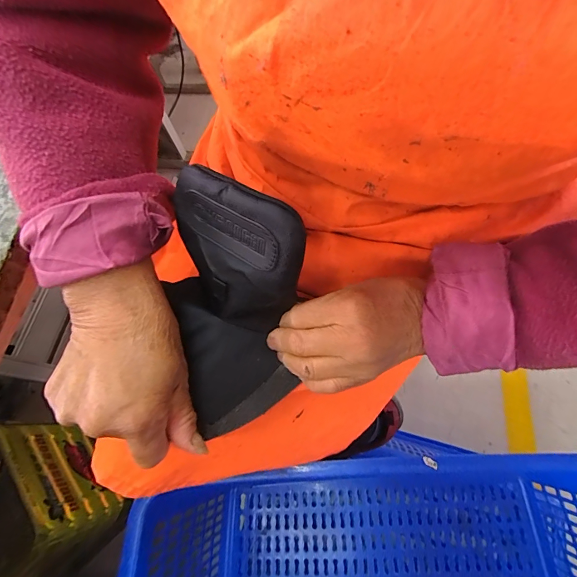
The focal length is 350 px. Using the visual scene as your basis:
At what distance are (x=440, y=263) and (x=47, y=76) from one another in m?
0.266

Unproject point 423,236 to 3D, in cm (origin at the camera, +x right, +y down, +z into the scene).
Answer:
(10.9, -4.3, 26.6)

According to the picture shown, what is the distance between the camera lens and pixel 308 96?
0.421 feet

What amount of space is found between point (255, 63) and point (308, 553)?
26.56 inches

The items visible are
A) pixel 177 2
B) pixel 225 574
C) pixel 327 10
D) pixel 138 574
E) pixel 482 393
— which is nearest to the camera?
pixel 327 10

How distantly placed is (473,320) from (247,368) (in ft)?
0.533

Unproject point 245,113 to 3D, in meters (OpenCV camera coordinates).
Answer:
(-0.020, -0.085, 0.161)

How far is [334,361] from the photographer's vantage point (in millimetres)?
229

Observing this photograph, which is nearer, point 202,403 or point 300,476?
point 202,403

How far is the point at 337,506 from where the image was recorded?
0.595 metres

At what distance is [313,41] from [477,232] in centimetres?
21.5

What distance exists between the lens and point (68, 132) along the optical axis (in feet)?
0.667

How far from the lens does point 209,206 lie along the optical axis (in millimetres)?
207

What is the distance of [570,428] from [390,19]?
38.04 inches

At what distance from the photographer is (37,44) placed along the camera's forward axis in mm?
194

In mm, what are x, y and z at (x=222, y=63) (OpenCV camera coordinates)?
(-26, -92, 135)

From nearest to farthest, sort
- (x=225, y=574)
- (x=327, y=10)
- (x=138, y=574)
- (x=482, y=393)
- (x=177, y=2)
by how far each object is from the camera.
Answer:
(x=327, y=10), (x=177, y=2), (x=138, y=574), (x=225, y=574), (x=482, y=393)

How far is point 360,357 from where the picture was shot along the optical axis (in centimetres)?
22.0

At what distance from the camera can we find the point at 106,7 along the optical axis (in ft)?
0.670

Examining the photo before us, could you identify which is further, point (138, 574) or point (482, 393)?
point (482, 393)

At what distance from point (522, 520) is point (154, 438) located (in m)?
0.601

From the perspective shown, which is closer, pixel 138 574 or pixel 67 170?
pixel 67 170

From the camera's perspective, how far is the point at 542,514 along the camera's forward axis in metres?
0.527
